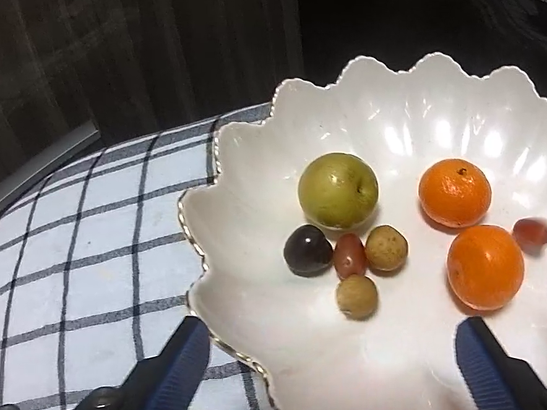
**A person faces the camera. To push the green fruit near x=338, y=187 toward the mandarin near x=486, y=268, which way should they slide it, their left or right?**
left

**Want the mandarin near x=486, y=268 closer to the image centre? Push it from which side, right or left?**
right

